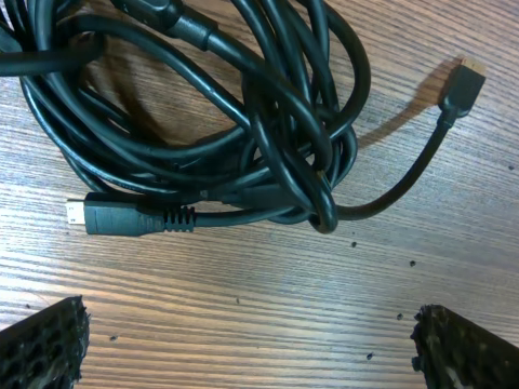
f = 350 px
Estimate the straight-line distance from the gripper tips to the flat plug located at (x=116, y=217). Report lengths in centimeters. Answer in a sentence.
From the end effector fingertips to the flat plug located at (x=116, y=217) it is 6.3 cm.

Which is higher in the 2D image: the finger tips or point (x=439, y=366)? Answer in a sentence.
The finger tips are higher in the 2D image.

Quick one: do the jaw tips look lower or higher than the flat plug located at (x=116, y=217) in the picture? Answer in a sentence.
The jaw tips are lower in the picture.

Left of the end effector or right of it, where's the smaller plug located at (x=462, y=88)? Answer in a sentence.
The lateral correction needed for the smaller plug located at (x=462, y=88) is to the right.

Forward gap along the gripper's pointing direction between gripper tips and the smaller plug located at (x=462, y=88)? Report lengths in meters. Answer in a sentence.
Measured along the approach axis, the fingertips are short of the smaller plug located at (x=462, y=88) by 0.100 m.

